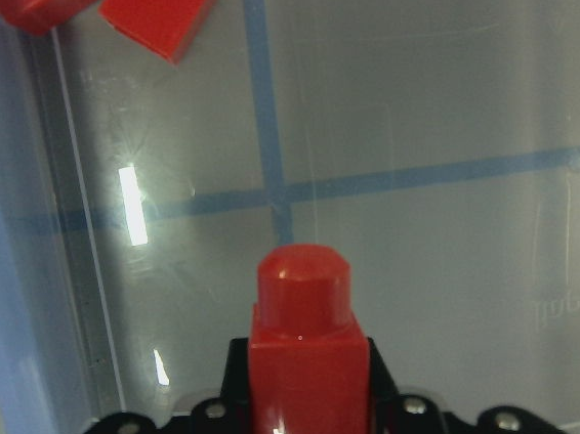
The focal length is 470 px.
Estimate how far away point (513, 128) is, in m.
0.239
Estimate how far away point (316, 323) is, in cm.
12.5
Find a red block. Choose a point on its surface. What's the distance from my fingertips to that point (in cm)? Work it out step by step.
Where the fingertips would meet: pixel (300, 366), depth ≈ 16.0 cm
Red block: pixel (307, 348), depth ≈ 12.2 cm
Forward = object depth - fingertip depth = 12.2 - 16.0 = -3.8 cm
Right of the fingertips ≈ -0.1 cm
Down from the fingertips ≈ -1.9 cm
Distance = √(forward² + right² + down²) = √((-3.8)² + (-0.1)² + (-1.9)²) = 4.2 cm
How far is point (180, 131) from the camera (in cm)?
22.1
